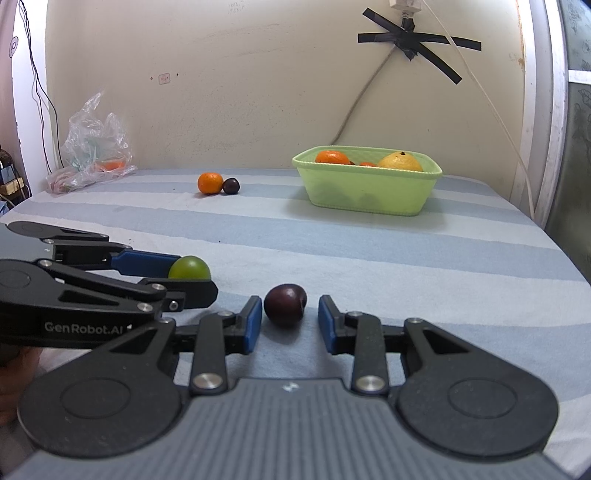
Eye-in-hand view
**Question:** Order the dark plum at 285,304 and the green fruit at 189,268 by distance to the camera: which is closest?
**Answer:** the dark plum

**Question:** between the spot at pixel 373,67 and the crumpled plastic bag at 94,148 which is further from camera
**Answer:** the crumpled plastic bag at 94,148

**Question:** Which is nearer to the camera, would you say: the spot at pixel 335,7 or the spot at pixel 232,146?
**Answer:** the spot at pixel 335,7

